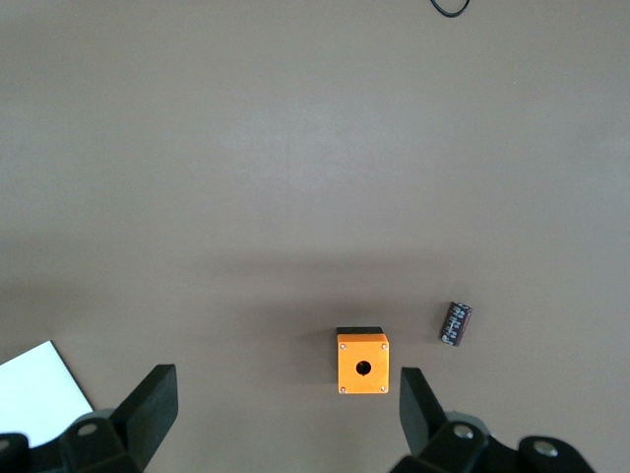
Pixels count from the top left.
point (276, 435) depth (from camera) (cm): 62.0
depth difference (point (151, 248) farther than point (406, 421)) (cm): 44.8
point (423, 71) camera range (cm): 55.0
camera range to point (182, 327) (cm): 60.0
